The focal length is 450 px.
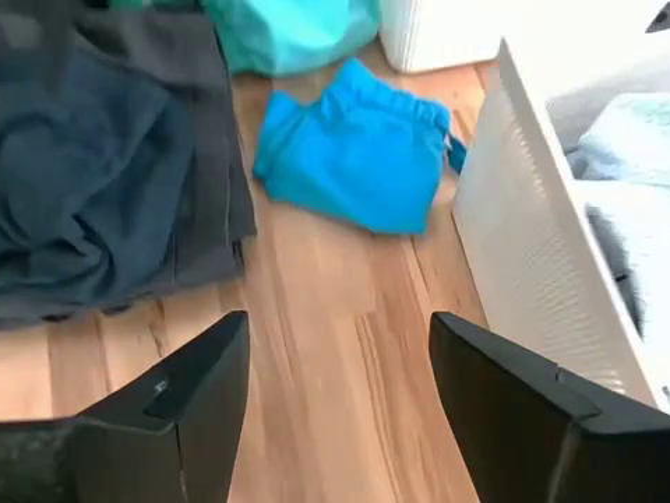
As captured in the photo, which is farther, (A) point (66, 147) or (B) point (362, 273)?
(B) point (362, 273)

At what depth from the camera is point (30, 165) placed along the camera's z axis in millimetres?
279

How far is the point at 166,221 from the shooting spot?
29.0 cm

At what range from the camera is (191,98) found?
0.365 metres

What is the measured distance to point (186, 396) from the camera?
0.063 metres

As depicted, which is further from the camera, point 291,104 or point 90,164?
point 291,104

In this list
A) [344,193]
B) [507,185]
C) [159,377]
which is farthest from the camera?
[344,193]

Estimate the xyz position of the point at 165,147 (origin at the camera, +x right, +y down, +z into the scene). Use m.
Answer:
(-0.121, -0.074, 0.315)

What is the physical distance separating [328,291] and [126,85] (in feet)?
0.731

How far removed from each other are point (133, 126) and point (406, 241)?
0.246 m

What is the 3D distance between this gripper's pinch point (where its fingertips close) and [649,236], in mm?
145

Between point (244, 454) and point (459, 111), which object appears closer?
point (244, 454)

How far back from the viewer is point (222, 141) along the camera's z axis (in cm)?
35.8

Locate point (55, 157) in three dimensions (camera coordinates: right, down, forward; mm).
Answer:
(-184, -62, 284)

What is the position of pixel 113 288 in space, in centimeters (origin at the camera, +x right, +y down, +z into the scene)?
(-14.6, 2.4, 28.9)

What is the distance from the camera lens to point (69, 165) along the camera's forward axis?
280 millimetres

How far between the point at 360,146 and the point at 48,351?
306 millimetres

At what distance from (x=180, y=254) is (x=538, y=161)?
0.732ft

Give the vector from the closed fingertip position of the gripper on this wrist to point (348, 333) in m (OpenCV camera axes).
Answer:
(0.007, 0.049, 0.271)

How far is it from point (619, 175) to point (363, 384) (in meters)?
0.229

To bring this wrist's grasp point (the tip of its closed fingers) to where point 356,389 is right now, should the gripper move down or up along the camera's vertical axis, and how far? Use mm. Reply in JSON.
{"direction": "down", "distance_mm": 92}

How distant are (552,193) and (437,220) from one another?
20.9 centimetres

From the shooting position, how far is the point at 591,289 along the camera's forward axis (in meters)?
0.208

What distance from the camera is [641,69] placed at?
1.057ft

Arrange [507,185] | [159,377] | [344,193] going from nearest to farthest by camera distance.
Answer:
[159,377]
[507,185]
[344,193]

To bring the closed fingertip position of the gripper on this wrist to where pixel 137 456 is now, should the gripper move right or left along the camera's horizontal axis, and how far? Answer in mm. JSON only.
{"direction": "left", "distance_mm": 24}

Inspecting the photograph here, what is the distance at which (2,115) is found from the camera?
0.967ft
